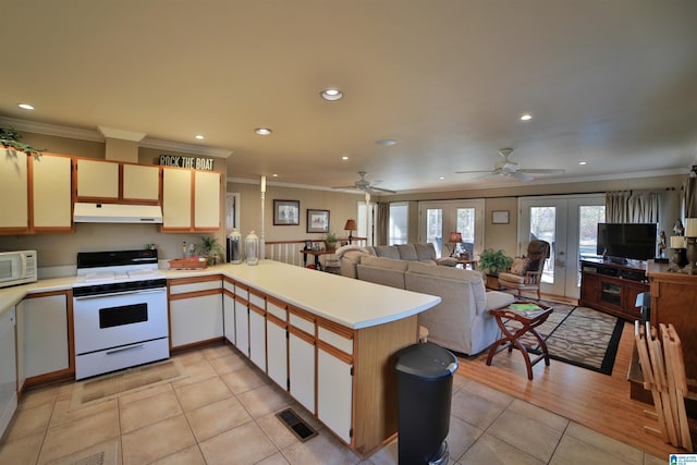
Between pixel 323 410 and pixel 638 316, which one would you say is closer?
pixel 323 410

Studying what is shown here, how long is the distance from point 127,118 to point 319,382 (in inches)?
116

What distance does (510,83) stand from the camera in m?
2.09

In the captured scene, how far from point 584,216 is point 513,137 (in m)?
4.01

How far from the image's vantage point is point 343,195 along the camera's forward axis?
9484 mm

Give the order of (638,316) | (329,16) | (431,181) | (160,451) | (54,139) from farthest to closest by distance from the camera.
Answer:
(431,181), (638,316), (54,139), (160,451), (329,16)

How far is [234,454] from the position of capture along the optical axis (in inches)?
78.3

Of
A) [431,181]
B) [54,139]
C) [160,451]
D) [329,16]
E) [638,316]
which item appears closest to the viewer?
[329,16]

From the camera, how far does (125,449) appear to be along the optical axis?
2.03 m

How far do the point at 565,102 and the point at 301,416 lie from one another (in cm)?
329

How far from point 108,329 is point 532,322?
4275mm

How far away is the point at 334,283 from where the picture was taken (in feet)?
9.57

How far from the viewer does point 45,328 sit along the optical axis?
8.84 ft

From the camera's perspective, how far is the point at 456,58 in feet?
5.86

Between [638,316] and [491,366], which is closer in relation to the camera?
[491,366]

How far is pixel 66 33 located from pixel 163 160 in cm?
221

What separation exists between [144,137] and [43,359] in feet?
7.88

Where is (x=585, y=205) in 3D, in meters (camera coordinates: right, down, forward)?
(4.77, -0.55, 6.03)

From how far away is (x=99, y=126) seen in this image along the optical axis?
10.1 feet

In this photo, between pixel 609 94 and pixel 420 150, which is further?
pixel 420 150

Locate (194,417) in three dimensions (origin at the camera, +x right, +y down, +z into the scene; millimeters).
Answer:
(-1216, 1461, 2363)

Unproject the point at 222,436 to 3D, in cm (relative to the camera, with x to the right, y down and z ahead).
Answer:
(-91, 147, 216)

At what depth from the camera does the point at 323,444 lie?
2.08 metres
